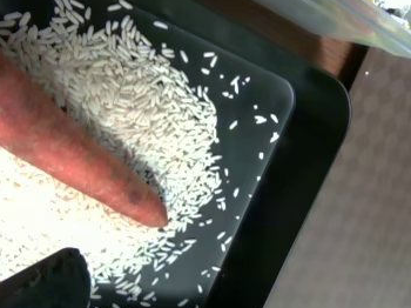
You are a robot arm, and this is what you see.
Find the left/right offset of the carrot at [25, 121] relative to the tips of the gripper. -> 0.089 metres to the left
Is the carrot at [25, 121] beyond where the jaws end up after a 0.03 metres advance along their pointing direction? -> yes
